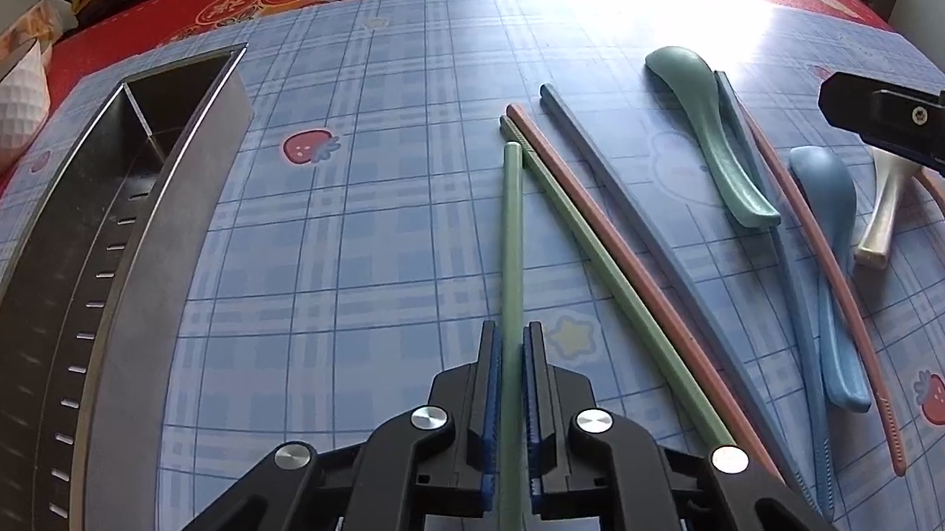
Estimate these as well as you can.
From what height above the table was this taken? 12.6 cm
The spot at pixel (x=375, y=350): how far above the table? 0.0 cm
